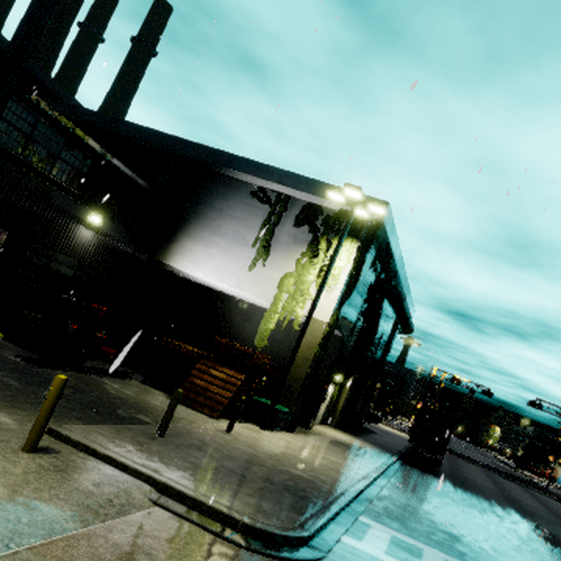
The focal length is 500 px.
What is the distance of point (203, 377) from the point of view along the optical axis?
19484mm

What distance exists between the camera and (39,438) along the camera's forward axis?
8.87 meters

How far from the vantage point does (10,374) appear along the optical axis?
14.0 metres

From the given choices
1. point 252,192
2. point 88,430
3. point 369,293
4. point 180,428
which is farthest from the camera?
point 369,293

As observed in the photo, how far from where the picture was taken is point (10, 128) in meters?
17.9

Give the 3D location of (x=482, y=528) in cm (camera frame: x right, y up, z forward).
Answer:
(744, -917, 1668)

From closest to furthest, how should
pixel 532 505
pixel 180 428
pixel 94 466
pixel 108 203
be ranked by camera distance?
1. pixel 94 466
2. pixel 180 428
3. pixel 108 203
4. pixel 532 505

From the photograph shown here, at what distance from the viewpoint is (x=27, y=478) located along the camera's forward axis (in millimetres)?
7722

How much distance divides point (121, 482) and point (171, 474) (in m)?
1.12

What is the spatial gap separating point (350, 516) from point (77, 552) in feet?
24.6

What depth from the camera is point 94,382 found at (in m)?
17.2

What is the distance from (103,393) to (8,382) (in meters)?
3.23

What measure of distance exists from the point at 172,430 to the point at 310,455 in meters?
5.85

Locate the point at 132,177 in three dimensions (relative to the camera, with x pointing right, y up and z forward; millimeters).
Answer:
(-5933, 4153, 22734)

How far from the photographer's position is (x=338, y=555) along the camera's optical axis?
911 centimetres

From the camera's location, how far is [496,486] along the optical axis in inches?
1371

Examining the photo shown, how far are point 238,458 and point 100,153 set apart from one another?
13549mm

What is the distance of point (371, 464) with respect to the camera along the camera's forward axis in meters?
20.4

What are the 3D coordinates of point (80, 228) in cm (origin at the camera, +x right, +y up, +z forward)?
(-752, 185, 2127)

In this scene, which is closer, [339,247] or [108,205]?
[339,247]

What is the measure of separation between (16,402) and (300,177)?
15.0m

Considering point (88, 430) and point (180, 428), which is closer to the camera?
point (88, 430)

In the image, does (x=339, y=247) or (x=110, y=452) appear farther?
(x=339, y=247)
